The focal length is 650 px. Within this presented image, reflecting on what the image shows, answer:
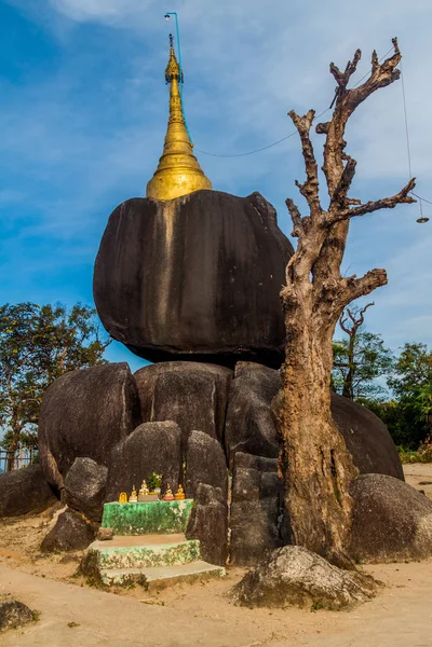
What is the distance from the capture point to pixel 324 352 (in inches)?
348

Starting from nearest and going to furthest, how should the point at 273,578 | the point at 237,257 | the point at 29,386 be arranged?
the point at 273,578 < the point at 237,257 < the point at 29,386

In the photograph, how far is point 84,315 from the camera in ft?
81.8

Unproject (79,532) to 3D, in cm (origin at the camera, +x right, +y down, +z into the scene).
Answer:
(-206, 315, 980)

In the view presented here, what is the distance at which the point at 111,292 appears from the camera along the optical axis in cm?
1385

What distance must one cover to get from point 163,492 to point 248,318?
4777mm

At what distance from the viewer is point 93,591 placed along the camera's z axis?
7.02m

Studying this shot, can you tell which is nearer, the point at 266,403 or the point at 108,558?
the point at 108,558

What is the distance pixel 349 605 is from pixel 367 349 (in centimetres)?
2367

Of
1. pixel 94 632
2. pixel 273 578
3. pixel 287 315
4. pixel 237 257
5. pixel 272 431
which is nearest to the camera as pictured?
pixel 94 632

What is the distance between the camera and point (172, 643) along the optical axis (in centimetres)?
530

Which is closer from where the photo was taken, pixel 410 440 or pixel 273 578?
pixel 273 578

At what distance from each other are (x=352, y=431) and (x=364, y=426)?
50 cm

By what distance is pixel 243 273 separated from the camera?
13.6 metres

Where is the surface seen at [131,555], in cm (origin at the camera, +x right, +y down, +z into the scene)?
(-101, 277, 774)

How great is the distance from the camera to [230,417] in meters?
11.6

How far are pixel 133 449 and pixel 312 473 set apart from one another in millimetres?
3297

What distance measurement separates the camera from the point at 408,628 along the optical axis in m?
5.59

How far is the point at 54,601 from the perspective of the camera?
644 cm

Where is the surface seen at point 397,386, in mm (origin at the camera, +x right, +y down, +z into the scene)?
(7827, 2717, 28016)

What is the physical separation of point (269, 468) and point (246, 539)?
1663 mm

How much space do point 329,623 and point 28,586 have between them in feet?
10.9

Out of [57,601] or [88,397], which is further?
[88,397]
